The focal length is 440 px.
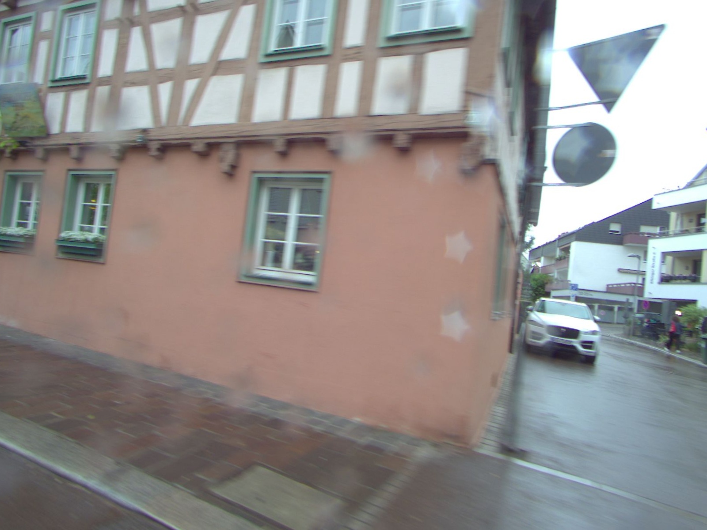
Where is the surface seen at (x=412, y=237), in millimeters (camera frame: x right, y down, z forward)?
(614, -270, 4536)

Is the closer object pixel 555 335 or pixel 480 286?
pixel 480 286

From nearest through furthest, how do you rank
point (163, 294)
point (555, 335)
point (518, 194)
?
point (163, 294) < point (518, 194) < point (555, 335)

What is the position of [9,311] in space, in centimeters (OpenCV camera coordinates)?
(-559, 73, 696)

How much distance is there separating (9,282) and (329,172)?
19.6ft

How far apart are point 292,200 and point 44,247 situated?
399 centimetres

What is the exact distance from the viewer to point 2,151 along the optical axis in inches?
281

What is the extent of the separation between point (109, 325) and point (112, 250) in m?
1.02

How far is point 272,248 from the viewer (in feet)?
18.1

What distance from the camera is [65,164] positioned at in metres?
6.68

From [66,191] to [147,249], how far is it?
6.63ft

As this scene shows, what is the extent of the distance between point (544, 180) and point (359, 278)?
6.82 ft

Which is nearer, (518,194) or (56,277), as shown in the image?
(56,277)

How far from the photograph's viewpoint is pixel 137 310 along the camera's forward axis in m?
5.87

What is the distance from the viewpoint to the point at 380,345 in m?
4.55

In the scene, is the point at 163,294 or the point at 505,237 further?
the point at 505,237

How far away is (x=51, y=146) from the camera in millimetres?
6656

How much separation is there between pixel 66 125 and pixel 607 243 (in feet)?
172

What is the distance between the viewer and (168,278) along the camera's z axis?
18.7 ft

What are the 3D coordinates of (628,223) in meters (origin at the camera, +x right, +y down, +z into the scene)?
(29.74, -4.33, 47.95)

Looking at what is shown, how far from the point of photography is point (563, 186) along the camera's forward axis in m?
4.18

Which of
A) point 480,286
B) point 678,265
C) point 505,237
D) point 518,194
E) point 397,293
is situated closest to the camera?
point 480,286

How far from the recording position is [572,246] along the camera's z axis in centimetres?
5403
